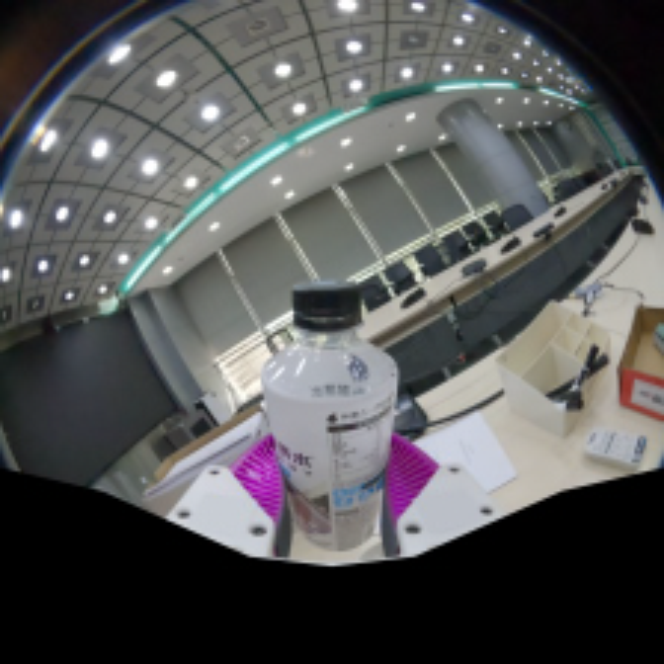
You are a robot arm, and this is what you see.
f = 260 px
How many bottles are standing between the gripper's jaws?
There is one bottle between the jaws.
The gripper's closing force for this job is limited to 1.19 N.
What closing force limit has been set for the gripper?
1.19 N
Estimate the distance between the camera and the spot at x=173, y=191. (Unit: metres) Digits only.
2.14
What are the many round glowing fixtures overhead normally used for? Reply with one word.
Lighting
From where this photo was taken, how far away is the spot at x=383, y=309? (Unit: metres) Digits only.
2.28
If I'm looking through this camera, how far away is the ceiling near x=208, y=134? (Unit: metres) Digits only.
1.64
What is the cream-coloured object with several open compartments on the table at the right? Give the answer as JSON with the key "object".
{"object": "desk organizer"}
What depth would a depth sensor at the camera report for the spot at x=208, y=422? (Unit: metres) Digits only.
3.66
